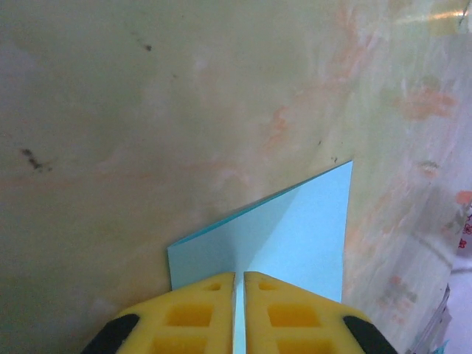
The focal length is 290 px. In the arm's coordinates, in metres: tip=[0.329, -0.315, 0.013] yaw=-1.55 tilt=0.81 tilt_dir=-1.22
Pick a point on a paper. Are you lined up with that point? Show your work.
Paper: pixel (287, 237)
Where the gripper would land if it went straight down: (238, 266)
Error right in the image ≈ 0.027 m
Error up in the image ≈ 0.001 m
Image right, in the arm's axes = (cos(yaw), sin(yaw)) = (cos(-1.55), sin(-1.55)) = (0.021, -1.000)
Image up, in the arm's axes = (-sin(yaw), cos(yaw)) = (1.000, 0.021)
Move = error right × image right + error up × image up = 0.027 × (0.021, -1.000) + 0.001 × (1.000, 0.021) = (0.002, -0.027) m
New position = tip + move = (0.329, -0.315) + (0.002, -0.027) = (0.331, -0.342) m
Distance to move = √(0.002² + (-0.027)²) = 0.027 m
Lined up (within 0.02 m)? 0.027 ≥ 0.02, so no
